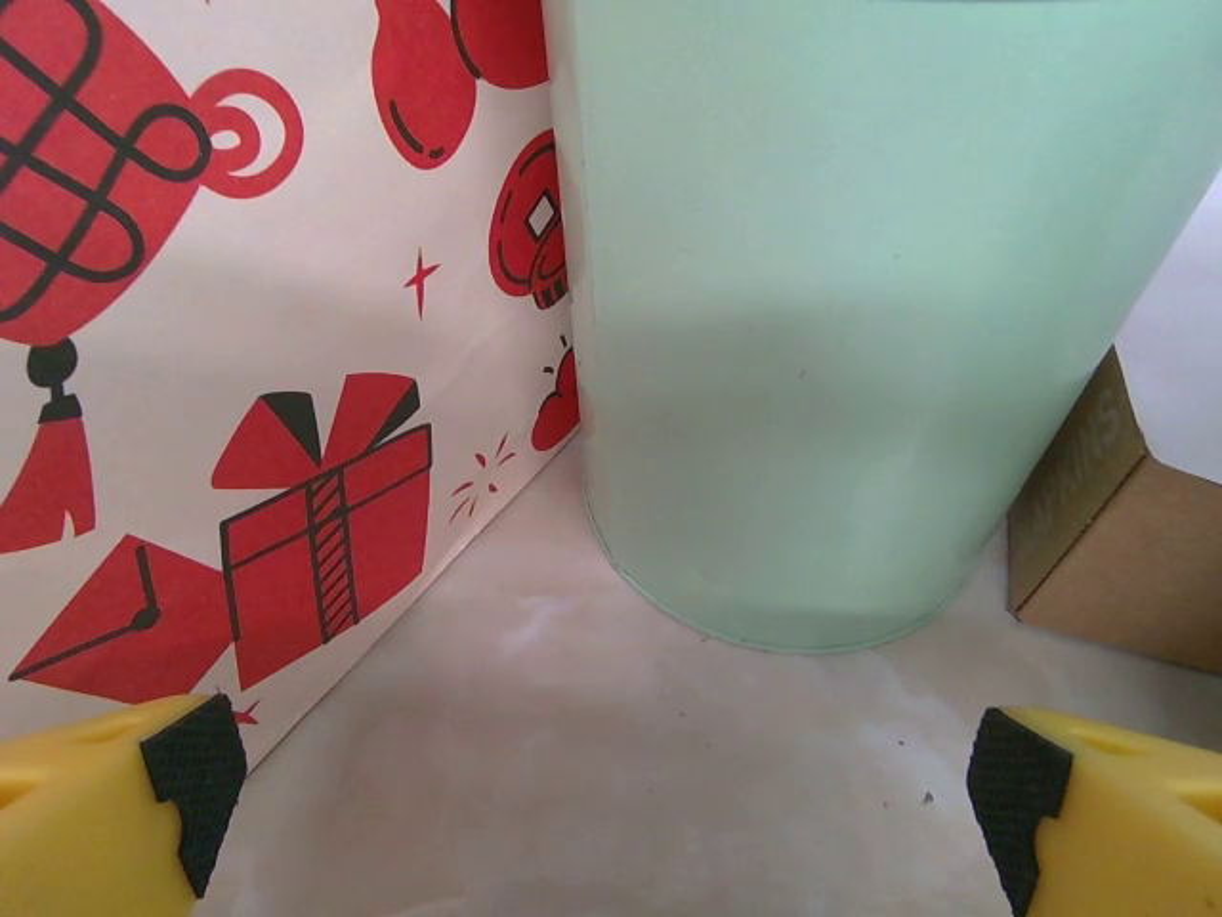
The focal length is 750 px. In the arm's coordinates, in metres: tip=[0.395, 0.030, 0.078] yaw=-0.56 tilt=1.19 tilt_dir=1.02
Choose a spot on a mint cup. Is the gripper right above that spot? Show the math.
Mint cup: pixel (860, 325)
Where the gripper would land: (608, 876)
Offset right in the picture ≈ 0.035 m
Offset up in the picture ≈ 0.043 m
Picture right, in the arm's axes = (cos(yaw), sin(yaw)) = (cos(-0.56), sin(-0.56)) = (0.847, -0.531)
Picture up, in the arm's axes = (-sin(yaw), cos(yaw)) = (0.531, 0.847)
Move = offset right × picture right + offset up × picture up = 0.035 × (0.847, -0.531) + 0.043 × (0.531, 0.847) = (0.052, 0.018) m
Target = tip + move = (0.395, 0.030) + (0.052, 0.018) = (0.447, 0.048) m
Length of the move = √(0.052² + 0.018²) = 0.055 m
Lined up (within 0.02 m)? 0.055 ≥ 0.02, so no
